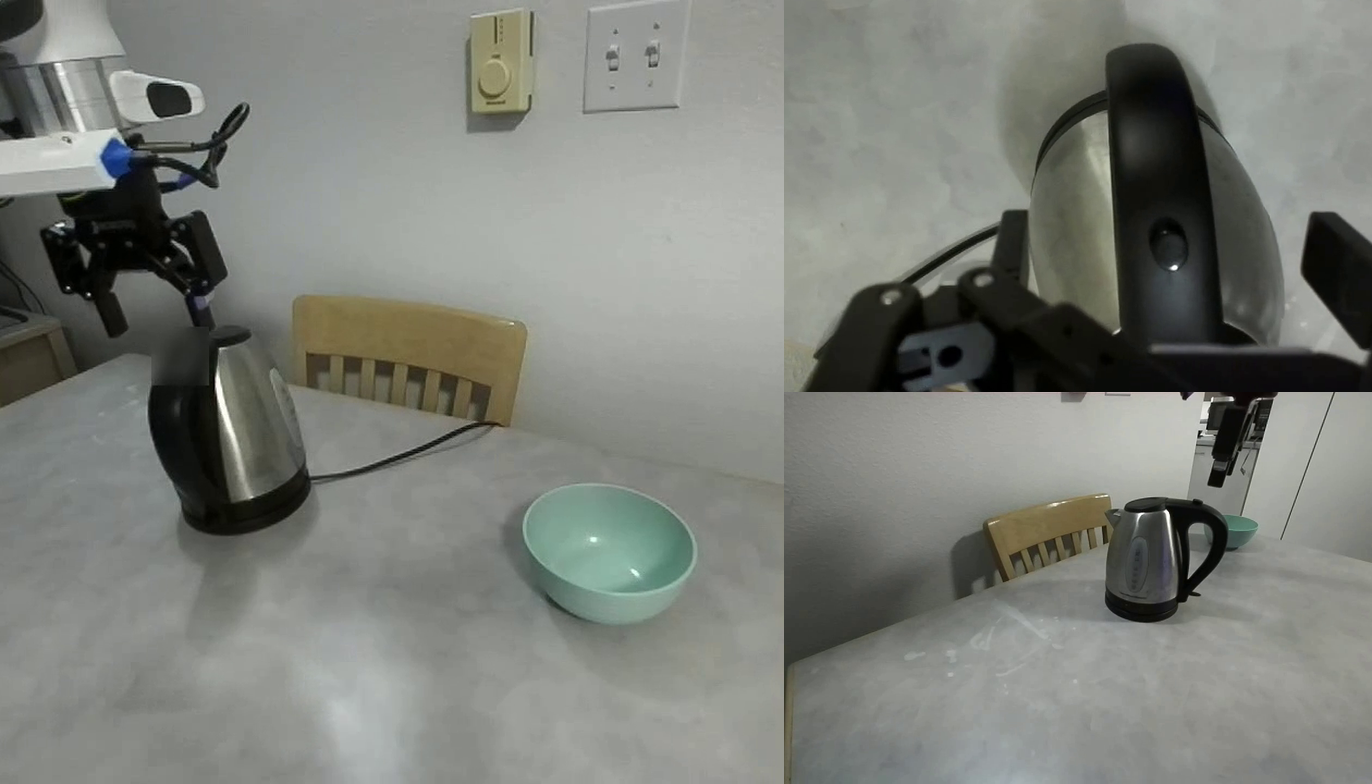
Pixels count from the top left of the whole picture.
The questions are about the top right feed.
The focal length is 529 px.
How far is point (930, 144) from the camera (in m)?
0.430
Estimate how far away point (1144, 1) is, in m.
0.379
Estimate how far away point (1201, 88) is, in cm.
40.5
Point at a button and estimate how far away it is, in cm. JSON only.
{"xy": [1169, 246], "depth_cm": 19.9}
